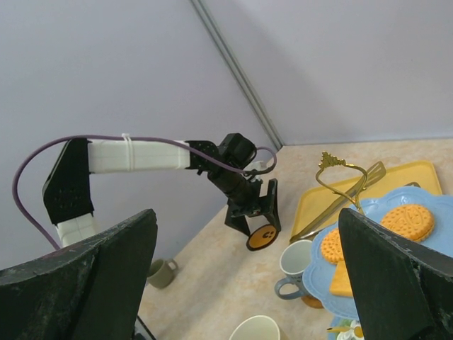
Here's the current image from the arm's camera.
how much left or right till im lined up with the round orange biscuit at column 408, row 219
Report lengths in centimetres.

Right by 14.6 cm.

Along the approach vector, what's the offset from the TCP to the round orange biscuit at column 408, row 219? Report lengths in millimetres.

Around 67 mm.

